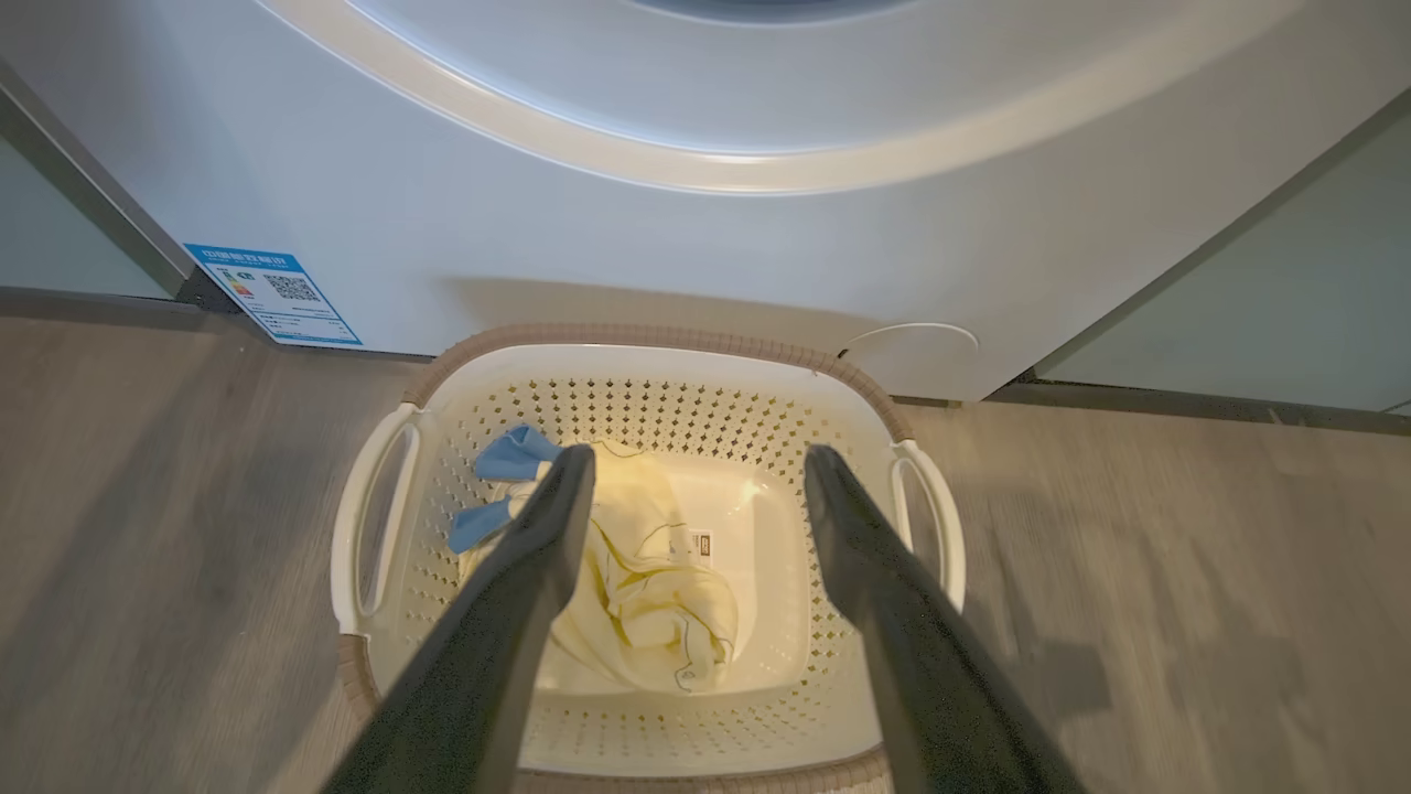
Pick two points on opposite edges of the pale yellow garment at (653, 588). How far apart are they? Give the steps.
True size ≈ 13.0 cm
Opposite edges: (632, 686), (674, 496)
Size in pixels = sqrt((674 - 632)^2 + (686 - 496)^2) = 195 px
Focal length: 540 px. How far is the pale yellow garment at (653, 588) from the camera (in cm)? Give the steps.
Distance from the camera = focal length * true size / size in pixels = 540 * 13.0 / 195 = 36.0 cm
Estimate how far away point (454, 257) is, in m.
0.315
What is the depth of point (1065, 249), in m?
0.296
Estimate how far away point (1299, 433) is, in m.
0.584
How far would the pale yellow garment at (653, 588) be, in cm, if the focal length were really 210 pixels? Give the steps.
Distance from the camera = focal length * true size / size in pixels = 210 * 13.0 / 195 = 14.0 cm
